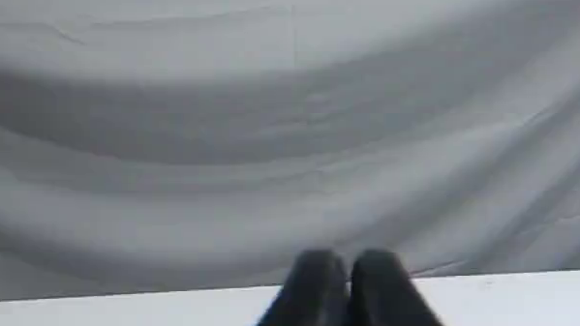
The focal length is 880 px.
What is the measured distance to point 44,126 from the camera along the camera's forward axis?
1242mm

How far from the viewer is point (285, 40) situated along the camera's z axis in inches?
46.60

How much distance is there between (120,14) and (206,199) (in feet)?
0.945

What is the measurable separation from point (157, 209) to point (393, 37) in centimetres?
41.9

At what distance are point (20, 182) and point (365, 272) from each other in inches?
48.26

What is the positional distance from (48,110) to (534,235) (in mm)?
724

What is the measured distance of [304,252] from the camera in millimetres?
1314

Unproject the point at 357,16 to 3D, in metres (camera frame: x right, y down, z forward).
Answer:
(0.090, -0.195, 1.168)

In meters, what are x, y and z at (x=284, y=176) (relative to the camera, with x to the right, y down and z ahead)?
(-0.008, 0.019, 1.268)

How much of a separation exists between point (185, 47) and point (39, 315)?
56.0 centimetres

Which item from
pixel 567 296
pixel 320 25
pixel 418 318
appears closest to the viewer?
pixel 418 318

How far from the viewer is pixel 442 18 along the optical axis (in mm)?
1161

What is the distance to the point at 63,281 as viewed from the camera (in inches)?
52.21

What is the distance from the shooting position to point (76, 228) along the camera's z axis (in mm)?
1297

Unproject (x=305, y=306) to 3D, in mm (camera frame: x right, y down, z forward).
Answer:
(2, 16, 99)

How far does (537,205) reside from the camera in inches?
50.88

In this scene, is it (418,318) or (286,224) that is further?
(286,224)

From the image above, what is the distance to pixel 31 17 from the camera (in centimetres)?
119.4

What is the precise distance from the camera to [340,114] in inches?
48.20

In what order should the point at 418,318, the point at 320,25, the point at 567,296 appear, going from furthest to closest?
the point at 320,25 → the point at 567,296 → the point at 418,318

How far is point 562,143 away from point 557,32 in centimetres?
17.0

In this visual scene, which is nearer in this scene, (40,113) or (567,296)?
(567,296)
